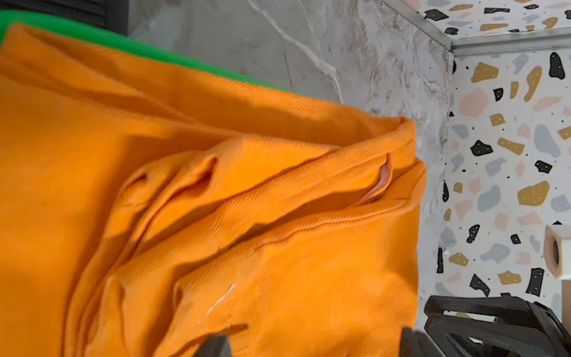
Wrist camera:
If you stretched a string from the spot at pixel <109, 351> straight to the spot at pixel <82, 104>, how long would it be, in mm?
89 millimeters or so.
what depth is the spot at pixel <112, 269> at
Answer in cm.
Depth: 15.4 centimeters.
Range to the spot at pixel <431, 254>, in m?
The camera is 0.729 meters from the spot at pixel <431, 254>.
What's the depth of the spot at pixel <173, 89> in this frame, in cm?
It's about 17.2 centimeters away.
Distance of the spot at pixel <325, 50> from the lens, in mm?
The camera is 406 millimeters from the spot at pixel <325, 50>.
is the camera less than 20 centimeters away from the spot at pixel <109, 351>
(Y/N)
Y
